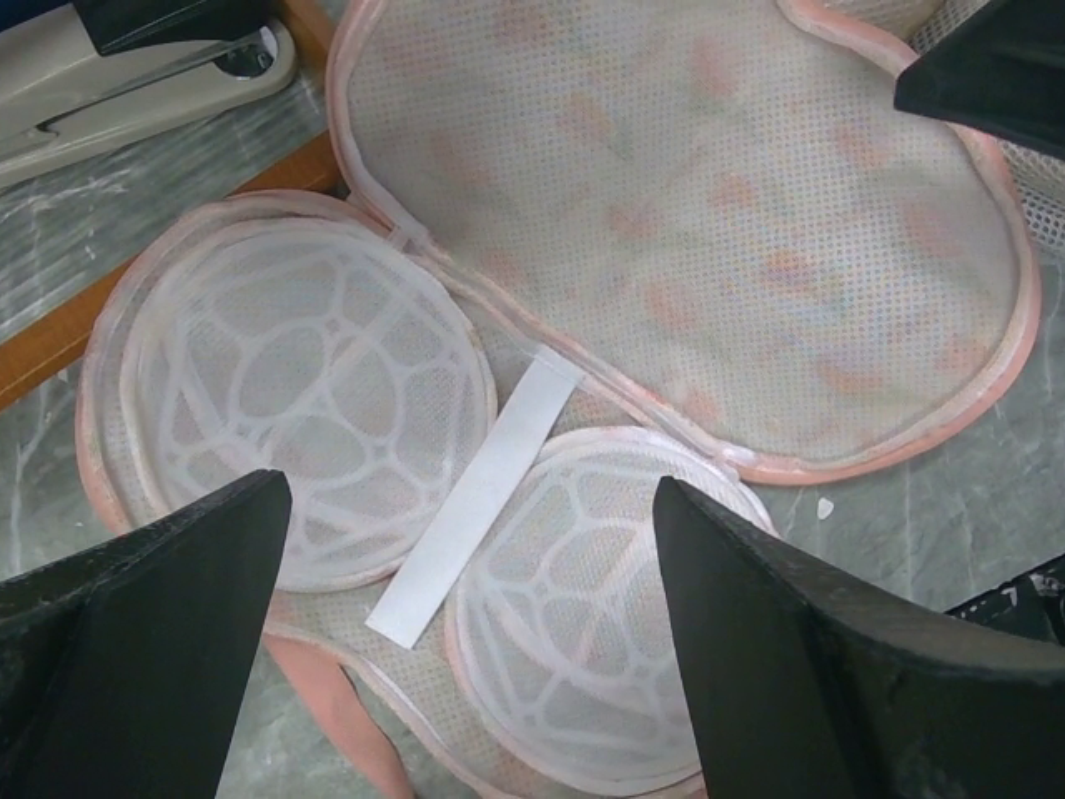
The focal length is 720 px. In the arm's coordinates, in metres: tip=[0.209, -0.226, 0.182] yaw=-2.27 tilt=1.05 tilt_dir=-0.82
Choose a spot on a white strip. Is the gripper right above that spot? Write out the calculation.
White strip: pixel (468, 511)
Where the gripper would land: (406, 497)
Error right in the picture ≈ 0.026 m
Error up in the picture ≈ -0.006 m
Picture right, in the arm's axes = (cos(yaw), sin(yaw)) = (cos(-2.27), sin(-2.27)) = (-0.644, -0.765)
Picture up, in the arm's axes = (-sin(yaw), cos(yaw)) = (0.765, -0.644)
Move = error right × picture right + error up × picture up = 0.026 × (-0.644, -0.765) + (-0.006) × (0.765, -0.644) = (-0.021, -0.016) m
New position = tip + move = (0.209, -0.226) + (-0.021, -0.016) = (0.188, -0.242) m
Length of the move = √((-0.021)² + (-0.016)²) = 0.026 m
Lined up (within 0.02 m)? 0.026 ≥ 0.02, so no
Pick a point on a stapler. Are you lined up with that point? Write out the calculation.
Stapler: pixel (105, 70)
Where the gripper would land: (406, 497)
Error right in the picture ≈ -0.119 m
Error up in the picture ≈ 0.154 m
Picture right, in the arm's axes = (cos(yaw), sin(yaw)) = (cos(-2.27), sin(-2.27)) = (-0.644, -0.765)
Picture up, in the arm's axes = (-sin(yaw), cos(yaw)) = (0.765, -0.644)
Move = error right × picture right + error up × picture up = -0.119 × (-0.644, -0.765) + 0.154 × (0.765, -0.644) = (0.194, -0.008) m
New position = tip + move = (0.209, -0.226) + (0.194, -0.008) = (0.403, -0.234) m
Length of the move = √(0.194² + (-0.008)²) = 0.194 m
Lined up (within 0.02 m)? 0.194 ≥ 0.02, so no
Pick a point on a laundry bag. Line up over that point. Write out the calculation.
Laundry bag: pixel (654, 215)
Where the gripper would land: (406, 497)
Error right in the picture ≈ 0.106 m
Error up in the picture ≈ 0.129 m
Picture right, in the arm's axes = (cos(yaw), sin(yaw)) = (cos(-2.27), sin(-2.27)) = (-0.644, -0.765)
Picture up, in the arm's axes = (-sin(yaw), cos(yaw)) = (0.765, -0.644)
Move = error right × picture right + error up × picture up = 0.106 × (-0.644, -0.765) + 0.129 × (0.765, -0.644) = (0.030, -0.164) m
New position = tip + move = (0.209, -0.226) + (0.030, -0.164) = (0.239, -0.390) m
Length of the move = √(0.030² + (-0.164)²) = 0.167 m
Lined up before the move (within 0.02 m)? 0.167 ≥ 0.02, so no
